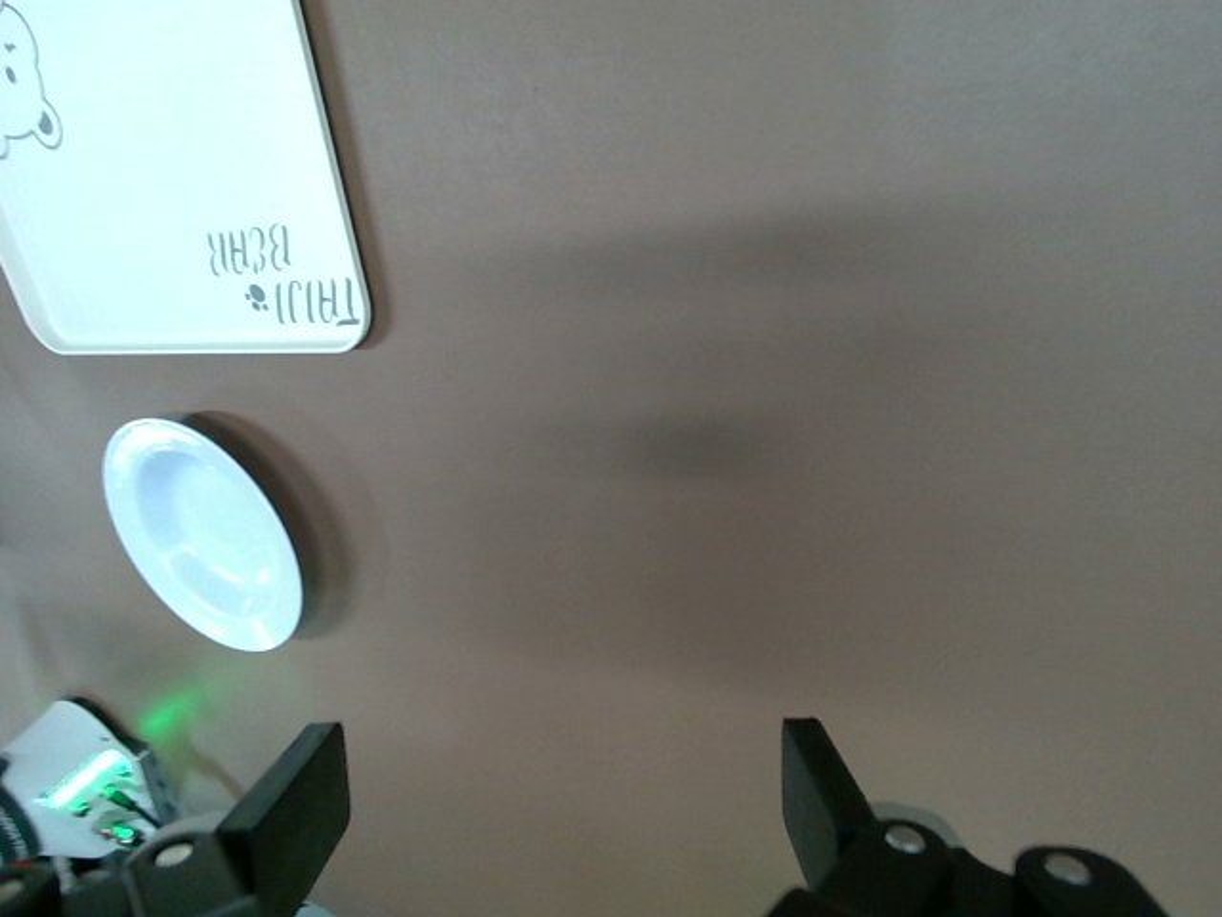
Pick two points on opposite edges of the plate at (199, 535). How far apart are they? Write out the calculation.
Physical size ~ 21.7 cm
Edge pixels: (123, 428), (283, 642)
Size in pixels = sqrt((283 - 123)**2 + (642 - 428)**2) = 267 px
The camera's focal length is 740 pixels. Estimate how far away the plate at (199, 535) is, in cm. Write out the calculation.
Depth = focal length * physical size / size in pixels = 740 * 21.7 / 267 = 60.1 cm
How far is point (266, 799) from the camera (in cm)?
11.8
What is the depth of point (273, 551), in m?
0.591
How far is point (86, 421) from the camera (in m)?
0.676
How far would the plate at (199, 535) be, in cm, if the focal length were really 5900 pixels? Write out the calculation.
Depth = focal length * physical size / size in pixels = 5900 * 21.7 / 267 = 479.5 cm
